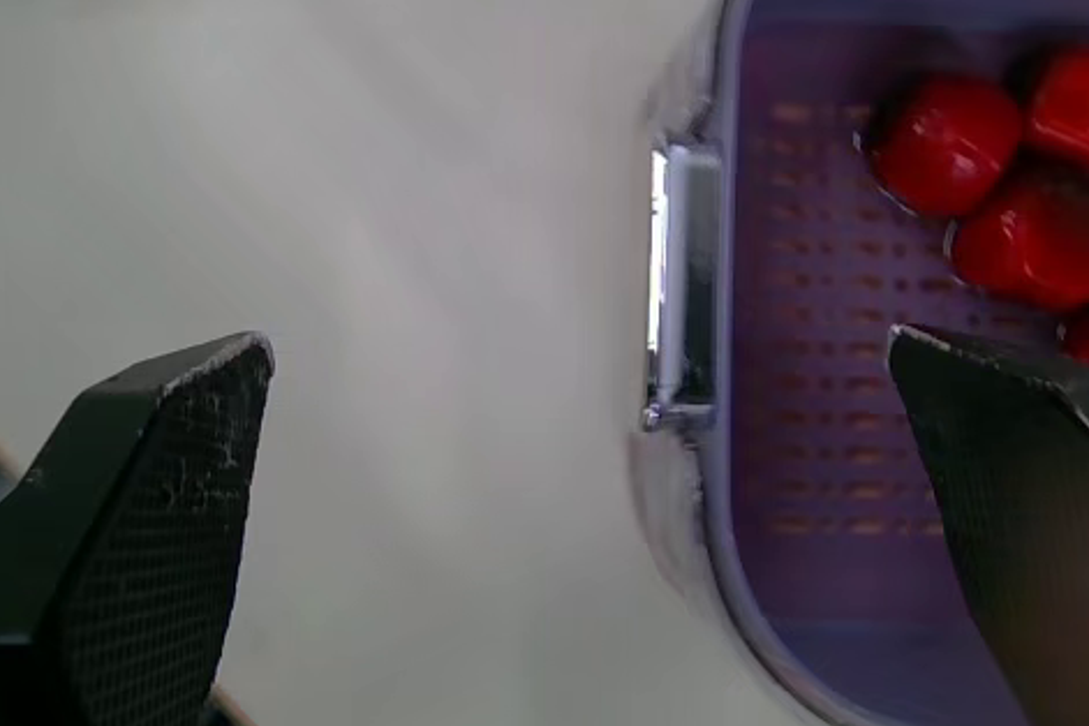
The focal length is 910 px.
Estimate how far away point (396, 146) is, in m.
0.214
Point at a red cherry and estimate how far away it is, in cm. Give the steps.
Location: (944, 146)
Edges: (905, 101), (990, 186)
Size in the image = sqrt((990 - 905)**2 + (186 - 101)**2) = 120 px
Real size ~ 2.6 cm
Distance from the camera = focal length * real size / size in the image = 910 * 2.6 / 120 = 19.7 cm
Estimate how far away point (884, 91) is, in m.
0.207
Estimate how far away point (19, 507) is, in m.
0.062
